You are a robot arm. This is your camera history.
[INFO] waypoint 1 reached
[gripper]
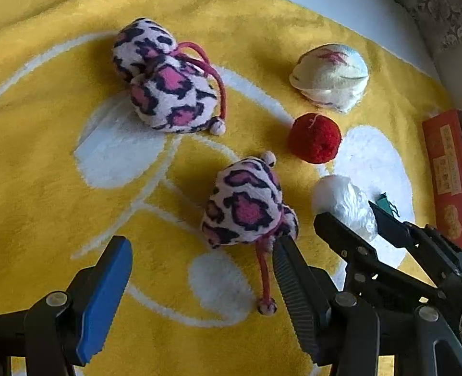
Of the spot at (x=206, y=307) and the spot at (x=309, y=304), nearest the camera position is the spot at (x=309, y=304).
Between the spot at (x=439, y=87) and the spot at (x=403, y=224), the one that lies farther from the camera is the spot at (x=439, y=87).
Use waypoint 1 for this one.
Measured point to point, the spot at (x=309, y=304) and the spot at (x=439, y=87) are 52.8 cm apart.
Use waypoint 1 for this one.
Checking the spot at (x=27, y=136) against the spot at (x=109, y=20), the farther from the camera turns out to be the spot at (x=109, y=20).
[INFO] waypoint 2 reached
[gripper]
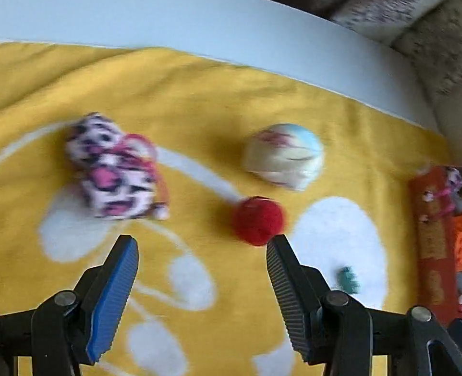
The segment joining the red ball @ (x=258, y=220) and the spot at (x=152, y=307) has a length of 10.2 cm.
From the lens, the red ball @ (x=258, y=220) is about 21.8 cm away.
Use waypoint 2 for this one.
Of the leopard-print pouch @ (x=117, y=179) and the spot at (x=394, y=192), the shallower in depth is the leopard-print pouch @ (x=117, y=179).
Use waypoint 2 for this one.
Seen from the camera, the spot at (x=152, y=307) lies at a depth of 20.2 cm.
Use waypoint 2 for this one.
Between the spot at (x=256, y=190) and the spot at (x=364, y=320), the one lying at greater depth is the spot at (x=256, y=190).
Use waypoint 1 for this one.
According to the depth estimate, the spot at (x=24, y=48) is 15.3 cm from the camera.
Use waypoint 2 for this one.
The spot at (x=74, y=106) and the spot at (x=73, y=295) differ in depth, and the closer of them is the spot at (x=73, y=295).
